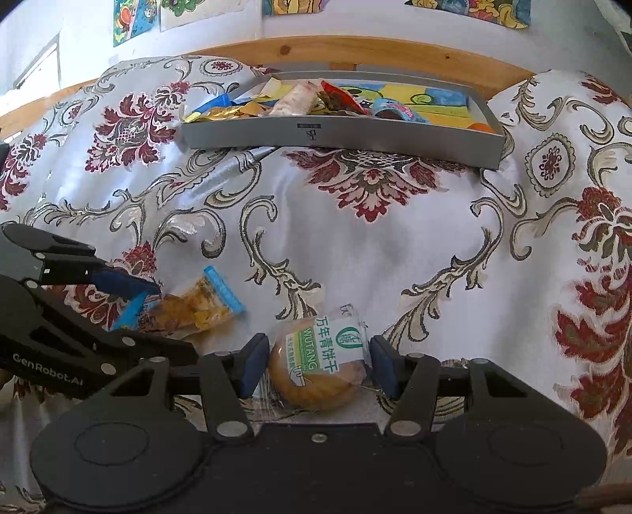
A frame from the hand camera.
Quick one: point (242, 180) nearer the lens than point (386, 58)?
yes
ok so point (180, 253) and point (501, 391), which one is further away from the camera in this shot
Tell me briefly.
Point (180, 253).
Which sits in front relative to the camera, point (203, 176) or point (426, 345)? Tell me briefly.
Point (426, 345), by the look of it.
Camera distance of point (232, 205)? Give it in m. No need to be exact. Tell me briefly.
0.23 meters or so.
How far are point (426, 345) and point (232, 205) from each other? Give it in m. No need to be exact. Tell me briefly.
Close to 0.18 meters.
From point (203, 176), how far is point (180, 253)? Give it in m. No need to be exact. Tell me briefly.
That's roughly 0.07 meters.
